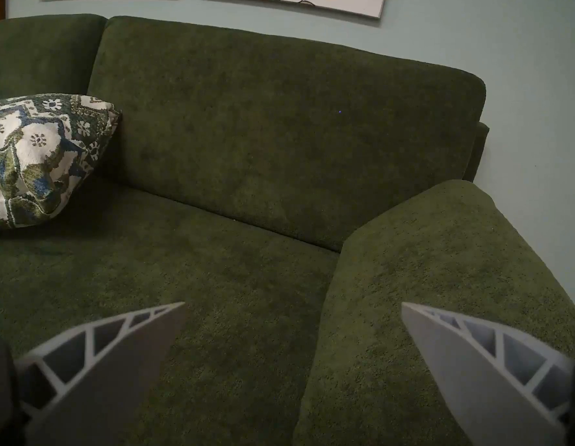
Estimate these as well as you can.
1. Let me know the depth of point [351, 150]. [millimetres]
653 mm
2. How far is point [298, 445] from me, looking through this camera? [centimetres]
28.0 cm
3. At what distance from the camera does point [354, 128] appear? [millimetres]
649 mm
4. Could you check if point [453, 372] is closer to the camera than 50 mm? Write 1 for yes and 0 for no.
0
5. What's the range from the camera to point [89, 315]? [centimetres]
43.4 cm
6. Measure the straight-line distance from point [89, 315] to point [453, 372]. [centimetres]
49.6 cm
